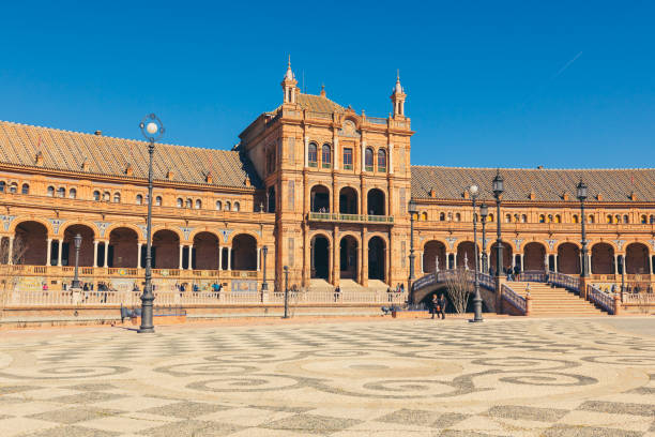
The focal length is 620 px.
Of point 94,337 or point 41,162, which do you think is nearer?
point 94,337

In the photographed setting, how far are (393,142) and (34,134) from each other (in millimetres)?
36841

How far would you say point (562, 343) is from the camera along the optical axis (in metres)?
17.5

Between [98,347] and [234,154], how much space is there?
191 feet

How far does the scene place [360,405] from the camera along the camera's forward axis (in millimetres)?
8031

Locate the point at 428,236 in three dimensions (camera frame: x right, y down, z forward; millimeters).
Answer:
(11736, 2049, 71375)

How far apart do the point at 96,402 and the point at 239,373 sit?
10.6 feet

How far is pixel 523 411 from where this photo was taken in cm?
752

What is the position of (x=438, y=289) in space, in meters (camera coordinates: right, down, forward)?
(9.00, 5.78, 49.97)

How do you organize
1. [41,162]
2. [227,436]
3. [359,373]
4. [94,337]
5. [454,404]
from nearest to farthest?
1. [227,436]
2. [454,404]
3. [359,373]
4. [94,337]
5. [41,162]

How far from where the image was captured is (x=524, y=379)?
1009 cm

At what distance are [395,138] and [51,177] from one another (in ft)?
115

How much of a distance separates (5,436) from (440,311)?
2942 centimetres

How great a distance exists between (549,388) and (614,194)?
76273 millimetres

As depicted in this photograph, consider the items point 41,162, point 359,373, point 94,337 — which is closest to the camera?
point 359,373

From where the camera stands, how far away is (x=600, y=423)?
687 cm

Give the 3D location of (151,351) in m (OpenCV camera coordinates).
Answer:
(-4.45, 3.36, 15.53)

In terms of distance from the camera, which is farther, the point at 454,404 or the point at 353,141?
the point at 353,141

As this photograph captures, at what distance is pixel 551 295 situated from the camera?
4028 centimetres

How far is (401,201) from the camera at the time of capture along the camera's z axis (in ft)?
219

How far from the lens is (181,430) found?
264 inches

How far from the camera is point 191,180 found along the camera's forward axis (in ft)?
217
